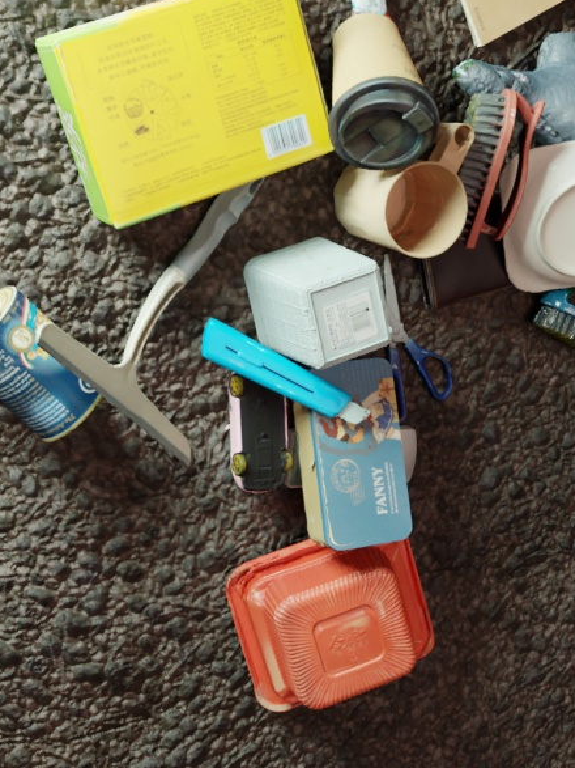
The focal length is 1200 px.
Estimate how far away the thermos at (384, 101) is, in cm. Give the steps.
Edge pixels: (381, 13), (381, 169)
Physical size across the view ≈ 13.2 cm
Size in the image = 169 − 13 = 156 px
Depth = focal length × physical size ÷ size in the image = 1200 × 13.2 ÷ 156 = 101.5 cm
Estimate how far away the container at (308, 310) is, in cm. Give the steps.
Edge pixels: (249, 302), (384, 302)
Physical size across the view ≈ 11.9 cm
Size in the image = 384 − 249 = 135 px
Depth = focal length × physical size ÷ size in the image = 1200 × 11.9 ÷ 135 = 105.8 cm
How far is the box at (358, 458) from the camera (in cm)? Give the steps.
Edge pixels: (341, 364), (363, 548)
Physical size across the view ≈ 16.9 cm
Size in the image = √((363 − 341)² + (548 − 364)²) = 185 px
Depth = focal length × physical size ÷ size in the image = 1200 × 16.9 ÷ 185 = 109.6 cm
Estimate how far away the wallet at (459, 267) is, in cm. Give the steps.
Edge pixels: (421, 281), (503, 257)
Physical size across the view ≈ 8.3 cm
Size in the image = √((503 − 421)² + (281 − 257)²) = 85 px
Depth = focal length × physical size ÷ size in the image = 1200 × 8.3 ÷ 85 = 117.2 cm
